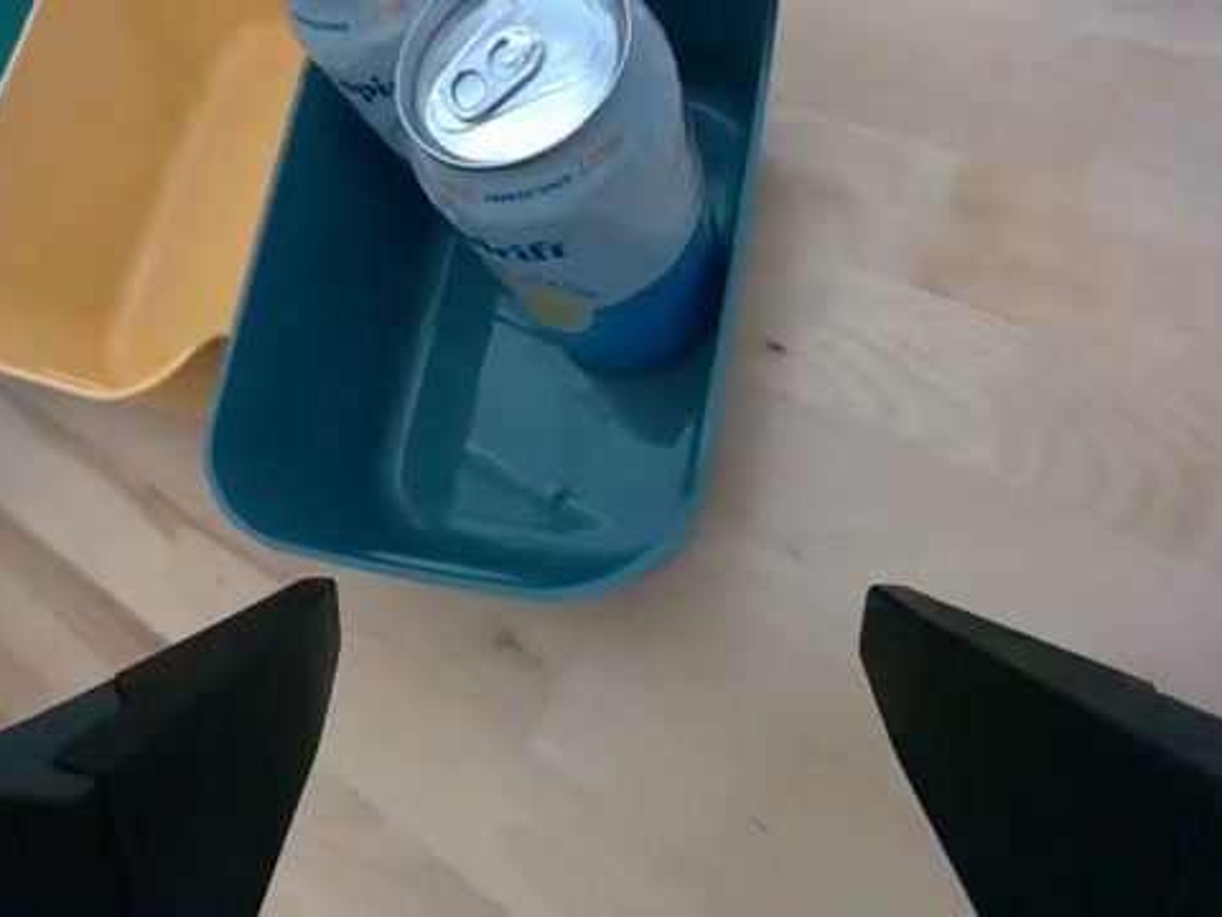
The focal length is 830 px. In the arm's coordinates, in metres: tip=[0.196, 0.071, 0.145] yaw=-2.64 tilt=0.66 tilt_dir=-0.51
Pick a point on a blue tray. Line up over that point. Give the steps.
Blue tray: pixel (428, 457)
Spot straight below the gripper: (754, 615)
Offset right in the image ≈ -0.112 m
Offset up in the image ≈ 0.057 m
Image right, in the arm's axes = (cos(yaw), sin(yaw)) = (cos(-2.64), sin(-2.64)) = (-0.877, -0.481)
Image up, in the arm's axes = (-sin(yaw), cos(yaw)) = (0.481, -0.877)
Move = offset right × image right + offset up × image up = -0.112 × (-0.877, -0.481) + 0.057 × (0.481, -0.877) = (0.126, 0.004) m
New position = tip + move = (0.196, 0.071) + (0.126, 0.004) = (0.322, 0.075) m
Length of the move = √(0.126² + 0.004²) = 0.126 m
Lined up before the move (within 0.02 m)? 0.126 ≥ 0.02, so no
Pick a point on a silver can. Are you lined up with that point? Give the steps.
Silver can: pixel (360, 36)
Spot straight below the gripper: (754, 615)
Offset right in the image ≈ -0.076 m
Offset up in the image ≈ 0.143 m
Image right, in the arm's axes = (cos(yaw), sin(yaw)) = (cos(-2.64), sin(-2.64)) = (-0.877, -0.481)
Image up, in the arm's axes = (-sin(yaw), cos(yaw)) = (0.481, -0.877)
Move = offset right × image right + offset up × image up = -0.076 × (-0.877, -0.481) + 0.143 × (0.481, -0.877) = (0.135, -0.089) m
New position = tip + move = (0.196, 0.071) + (0.135, -0.089) = (0.331, -0.018) m
Length of the move = √(0.135² + (-0.089)²) = 0.162 m
Lined up (within 0.02 m)? 0.162 ≥ 0.02, so no
